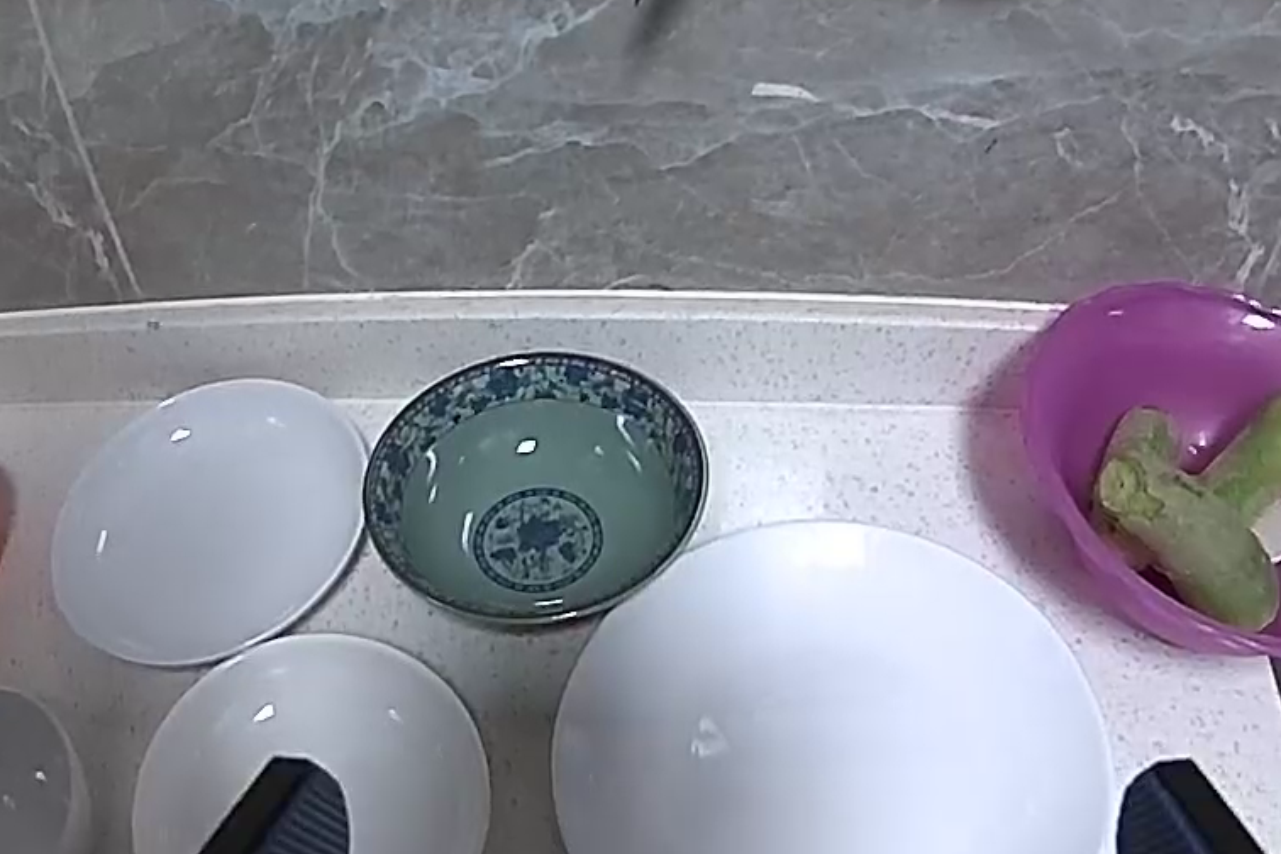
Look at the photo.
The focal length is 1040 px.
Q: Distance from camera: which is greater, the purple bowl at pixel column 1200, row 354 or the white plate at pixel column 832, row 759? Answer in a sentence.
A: My answer is the purple bowl.
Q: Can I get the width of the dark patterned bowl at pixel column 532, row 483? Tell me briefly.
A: 147 millimeters, roughly.
